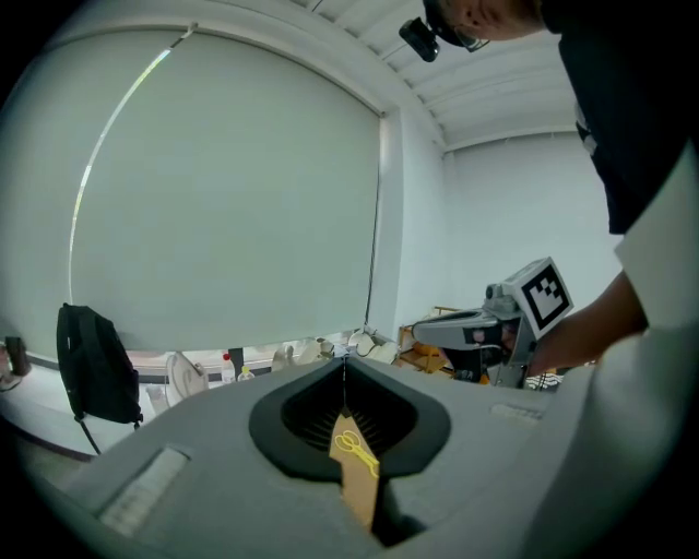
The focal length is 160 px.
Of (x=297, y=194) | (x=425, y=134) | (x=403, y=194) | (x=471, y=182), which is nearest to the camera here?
(x=297, y=194)

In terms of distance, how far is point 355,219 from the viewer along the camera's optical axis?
1154mm

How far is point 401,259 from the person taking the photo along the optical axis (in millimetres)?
1116

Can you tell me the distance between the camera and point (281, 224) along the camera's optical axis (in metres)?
0.818

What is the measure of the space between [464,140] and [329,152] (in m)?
1.907

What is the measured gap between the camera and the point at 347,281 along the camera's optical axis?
1.144 meters

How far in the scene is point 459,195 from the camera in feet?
5.529

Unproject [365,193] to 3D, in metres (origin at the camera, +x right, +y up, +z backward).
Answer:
(0.140, 0.640, -1.196)

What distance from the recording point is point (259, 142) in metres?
0.671

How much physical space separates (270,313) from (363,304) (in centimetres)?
69.0

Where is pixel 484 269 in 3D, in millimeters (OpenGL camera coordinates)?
(1489, 76, -1491)

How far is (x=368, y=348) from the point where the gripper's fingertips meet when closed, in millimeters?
1075

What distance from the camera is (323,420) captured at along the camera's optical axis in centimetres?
7.8

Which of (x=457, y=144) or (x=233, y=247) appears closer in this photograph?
(x=233, y=247)

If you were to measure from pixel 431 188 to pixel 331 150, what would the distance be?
43.37 inches

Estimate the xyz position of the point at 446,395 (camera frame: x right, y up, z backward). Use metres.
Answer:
(0.043, -0.052, -0.056)

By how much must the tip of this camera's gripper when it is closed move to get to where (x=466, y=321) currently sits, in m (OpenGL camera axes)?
(0.128, 0.002, -0.050)

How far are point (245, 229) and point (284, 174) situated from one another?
14.95 inches

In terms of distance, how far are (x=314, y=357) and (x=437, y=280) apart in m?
1.368

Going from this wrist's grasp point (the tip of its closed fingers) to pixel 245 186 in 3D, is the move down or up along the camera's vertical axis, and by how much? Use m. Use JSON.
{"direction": "up", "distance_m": 0.494}

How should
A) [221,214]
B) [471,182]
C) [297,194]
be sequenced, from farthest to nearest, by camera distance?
[471,182] → [297,194] → [221,214]

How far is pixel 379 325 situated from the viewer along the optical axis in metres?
1.211

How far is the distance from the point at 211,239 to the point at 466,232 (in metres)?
2.272

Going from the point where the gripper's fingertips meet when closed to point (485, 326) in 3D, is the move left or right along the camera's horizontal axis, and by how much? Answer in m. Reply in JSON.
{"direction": "right", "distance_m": 0.140}

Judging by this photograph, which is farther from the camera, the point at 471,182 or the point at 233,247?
the point at 471,182

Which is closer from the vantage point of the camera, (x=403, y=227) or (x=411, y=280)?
(x=403, y=227)

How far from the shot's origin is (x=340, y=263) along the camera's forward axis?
42.96 inches
